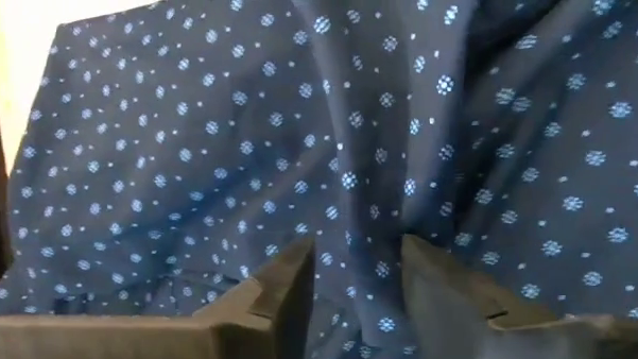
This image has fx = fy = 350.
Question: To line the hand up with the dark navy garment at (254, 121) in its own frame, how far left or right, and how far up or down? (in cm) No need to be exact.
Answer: 4 cm to the left, 4 cm up

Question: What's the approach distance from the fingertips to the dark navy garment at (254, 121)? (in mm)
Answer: 29 mm

